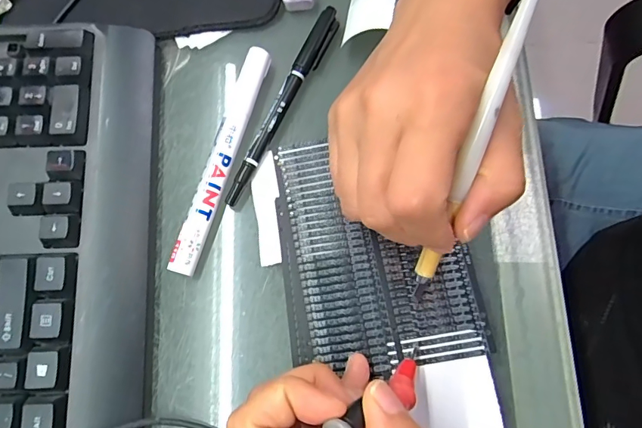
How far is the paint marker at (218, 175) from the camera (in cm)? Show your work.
Edge pixels: (261, 48), (179, 274)
Real size across the view: about 14.2 cm
Size in pixels = sqrt((261 - 179)^2 + (274 - 48)^2) = 240 px
Focal length: about 440 px
Distance = focal length * real size / size in pixels = 440 * 14.2 / 240 = 26.0 cm
